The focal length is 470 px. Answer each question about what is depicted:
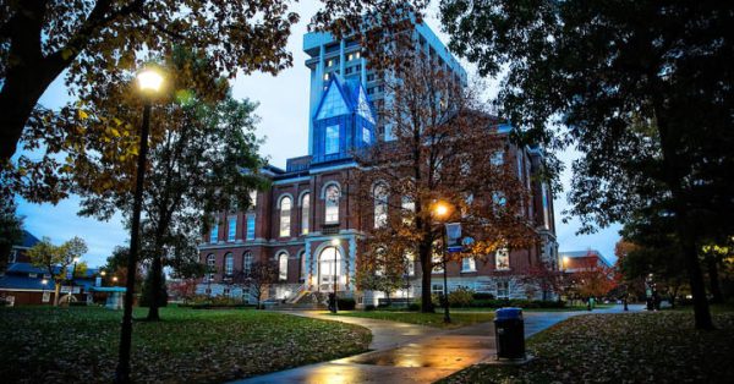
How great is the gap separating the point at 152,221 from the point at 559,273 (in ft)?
107

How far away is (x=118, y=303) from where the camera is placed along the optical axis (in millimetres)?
33594

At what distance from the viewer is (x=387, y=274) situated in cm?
3170

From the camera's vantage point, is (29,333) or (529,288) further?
(529,288)

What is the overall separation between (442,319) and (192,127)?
49.3 feet

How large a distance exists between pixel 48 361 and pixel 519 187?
21.9m

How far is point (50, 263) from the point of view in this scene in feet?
158

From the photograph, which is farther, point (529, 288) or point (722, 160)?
point (529, 288)

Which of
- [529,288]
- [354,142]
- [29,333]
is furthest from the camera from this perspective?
[354,142]

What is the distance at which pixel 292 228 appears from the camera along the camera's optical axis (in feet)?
186

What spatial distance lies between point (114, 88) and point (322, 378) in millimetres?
8214

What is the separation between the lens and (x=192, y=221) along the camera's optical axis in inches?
911

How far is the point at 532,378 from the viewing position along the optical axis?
7.72 m

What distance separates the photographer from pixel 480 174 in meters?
25.0

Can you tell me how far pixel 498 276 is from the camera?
146ft

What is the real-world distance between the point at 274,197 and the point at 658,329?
49.4m

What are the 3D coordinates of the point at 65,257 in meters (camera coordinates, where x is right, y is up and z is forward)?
(-30.98, -6.72, 48.12)

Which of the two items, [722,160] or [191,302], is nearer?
[722,160]

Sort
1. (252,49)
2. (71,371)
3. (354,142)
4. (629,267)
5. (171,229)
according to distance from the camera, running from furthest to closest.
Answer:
(354,142), (629,267), (171,229), (252,49), (71,371)

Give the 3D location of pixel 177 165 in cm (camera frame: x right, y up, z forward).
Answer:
(-915, 127, 2267)

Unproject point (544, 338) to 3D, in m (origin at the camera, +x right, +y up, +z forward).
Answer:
(5.36, -4.40, 14.11)

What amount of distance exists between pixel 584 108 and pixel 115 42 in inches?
392

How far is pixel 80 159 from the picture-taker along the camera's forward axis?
10.0 metres
